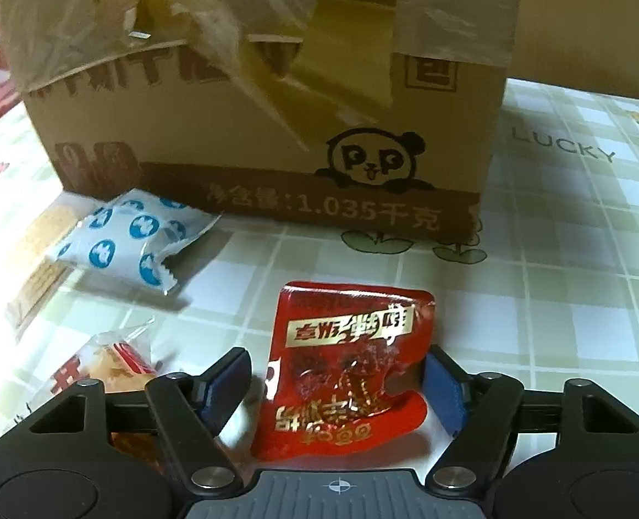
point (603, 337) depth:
164 mm
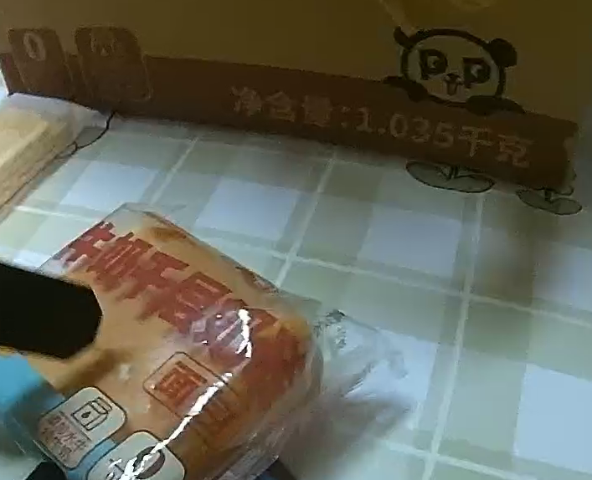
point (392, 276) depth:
230 mm
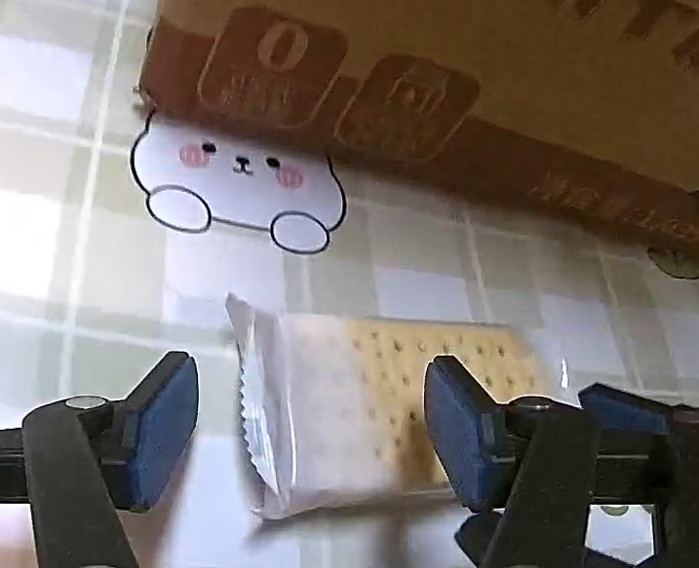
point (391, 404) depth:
184 mm
